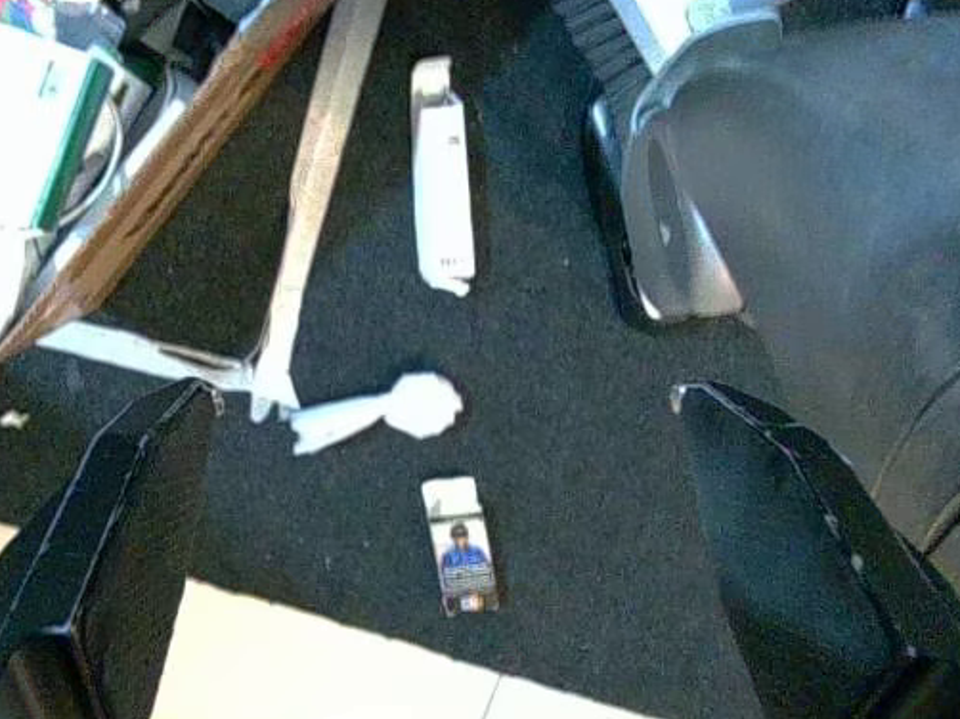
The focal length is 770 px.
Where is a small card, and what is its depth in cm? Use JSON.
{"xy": [454, 509], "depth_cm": 64.7}
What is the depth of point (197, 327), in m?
0.64
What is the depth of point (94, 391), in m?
0.66
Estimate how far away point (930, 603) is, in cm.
6.6
